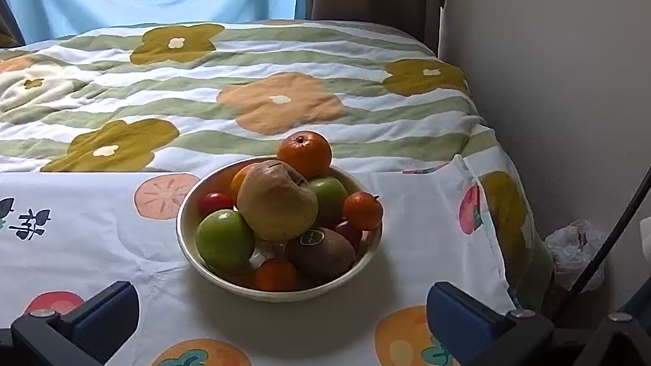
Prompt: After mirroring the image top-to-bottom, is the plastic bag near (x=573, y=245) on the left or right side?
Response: right

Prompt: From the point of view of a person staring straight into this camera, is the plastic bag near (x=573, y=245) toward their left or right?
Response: left

